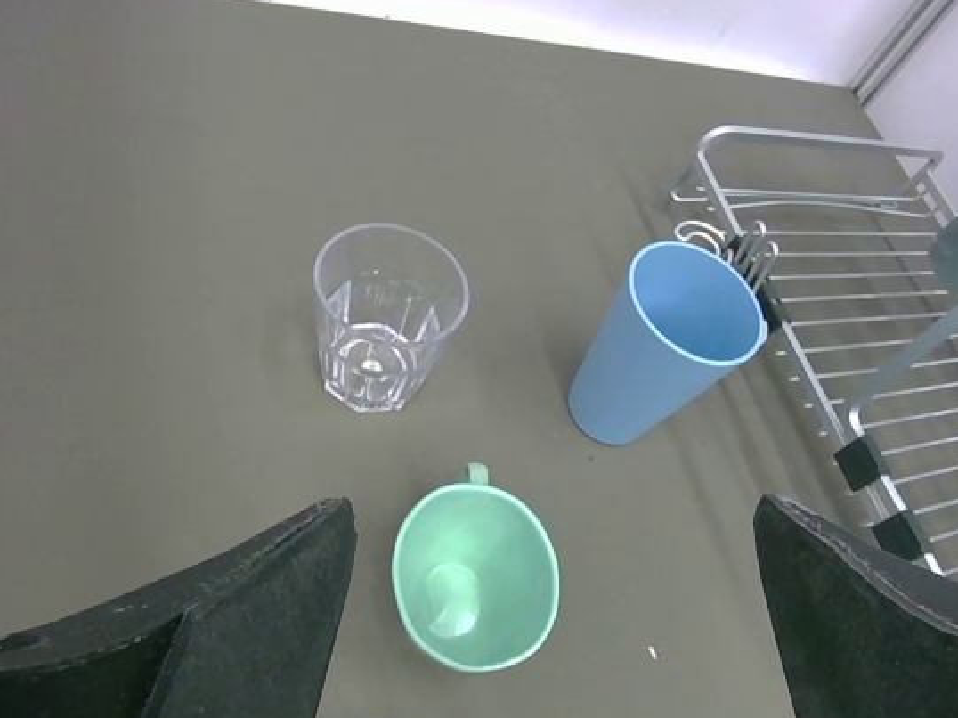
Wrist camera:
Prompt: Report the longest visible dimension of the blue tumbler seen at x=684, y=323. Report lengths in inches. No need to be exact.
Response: Roughly 5 inches

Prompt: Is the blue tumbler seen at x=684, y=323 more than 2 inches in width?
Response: Yes

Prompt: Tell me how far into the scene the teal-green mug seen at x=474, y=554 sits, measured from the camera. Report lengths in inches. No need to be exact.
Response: Roughly 16 inches

